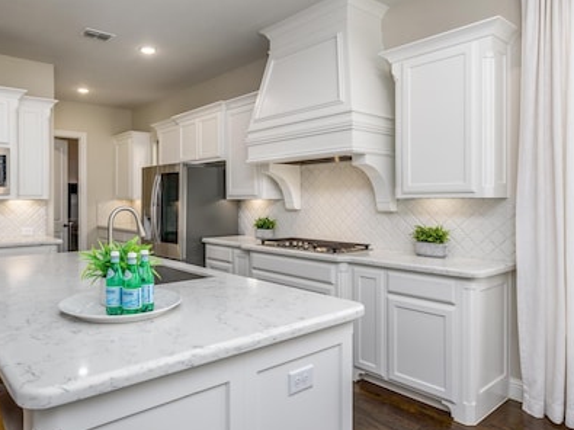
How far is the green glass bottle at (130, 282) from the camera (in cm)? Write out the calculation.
Endpoints: (132, 251), (130, 313)
Physical span: about 21.5 cm
Span in the image = sqrt((132 - 130)^2 + (313 - 251)^2) = 62 px
Focal length: about 440 px
Depth = focal length * physical span / span in the image = 440 * 21.5 / 62 = 152.6 cm
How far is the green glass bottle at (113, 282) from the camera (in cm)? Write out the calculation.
Endpoints: (114, 250), (113, 315)
Physical span: about 22.7 cm
Span in the image = sqrt((114 - 113)^2 + (315 - 250)^2) = 65 px
Depth = focal length * physical span / span in the image = 440 * 22.7 / 65 = 153.7 cm
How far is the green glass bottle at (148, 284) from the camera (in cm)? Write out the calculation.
Endpoints: (145, 249), (149, 311)
Physical span: about 22.2 cm
Span in the image = sqrt((149 - 145)^2 + (311 - 249)^2) = 62 px
Depth = focal length * physical span / span in the image = 440 * 22.2 / 62 = 157.5 cm
